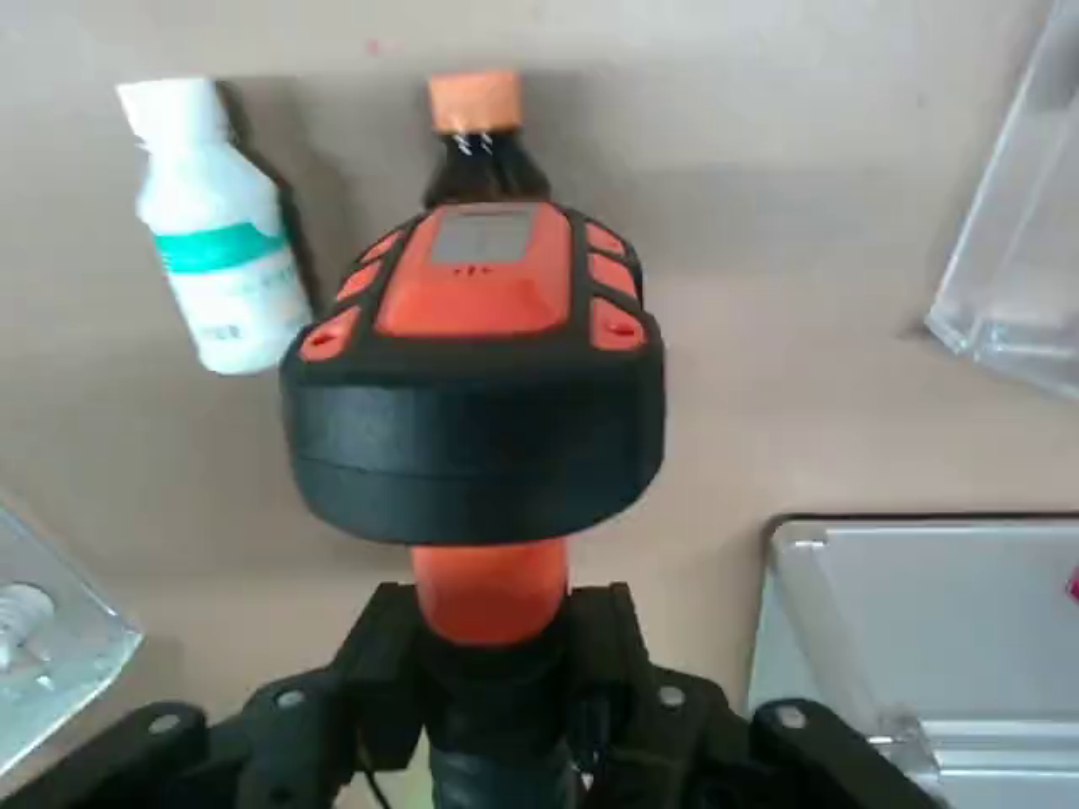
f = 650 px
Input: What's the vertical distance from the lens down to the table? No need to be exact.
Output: 25 cm
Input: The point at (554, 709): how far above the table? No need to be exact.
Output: 18 cm
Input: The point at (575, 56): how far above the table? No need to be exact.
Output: 0 cm
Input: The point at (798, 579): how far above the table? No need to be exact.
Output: 4 cm
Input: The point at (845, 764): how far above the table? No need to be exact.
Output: 20 cm
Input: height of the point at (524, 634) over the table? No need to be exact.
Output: 17 cm
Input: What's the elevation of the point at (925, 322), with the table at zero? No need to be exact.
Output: 0 cm
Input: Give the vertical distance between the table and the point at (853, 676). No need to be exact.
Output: 9 cm
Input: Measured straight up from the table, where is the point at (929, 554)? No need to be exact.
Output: 3 cm
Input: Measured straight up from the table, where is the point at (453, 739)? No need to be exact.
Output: 18 cm
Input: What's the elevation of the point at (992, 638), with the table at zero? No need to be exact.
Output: 8 cm
